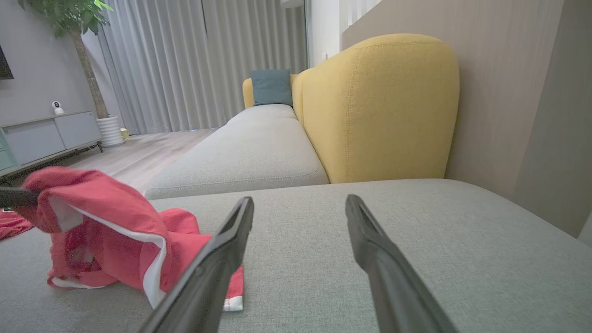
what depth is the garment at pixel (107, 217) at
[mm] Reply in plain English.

209 millimeters, roughly.

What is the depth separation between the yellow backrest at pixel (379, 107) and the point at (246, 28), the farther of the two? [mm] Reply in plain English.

Roughly 2715 millimeters.

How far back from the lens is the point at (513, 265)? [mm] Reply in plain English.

It's about 249 millimeters away.

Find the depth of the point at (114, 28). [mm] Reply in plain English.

Depth: 3098 millimeters.

